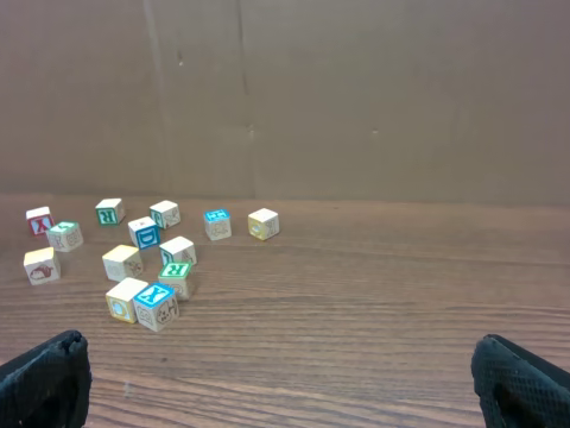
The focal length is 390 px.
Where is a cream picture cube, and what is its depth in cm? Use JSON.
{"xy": [122, 262], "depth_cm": 43.4}
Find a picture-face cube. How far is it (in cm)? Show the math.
Location: (120, 296)
Opposite edges: (117, 319), (130, 278)
Size in pixels = √((130 - 117)² + (319 - 278)²) = 43 px
Real size ≈ 4.1 cm
Distance = focal length × real size / size in pixels = 390 × 4.1 / 43 = 37.2 cm
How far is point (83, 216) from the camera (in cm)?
61.6
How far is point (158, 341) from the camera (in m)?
0.358
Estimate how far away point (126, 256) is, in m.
0.441
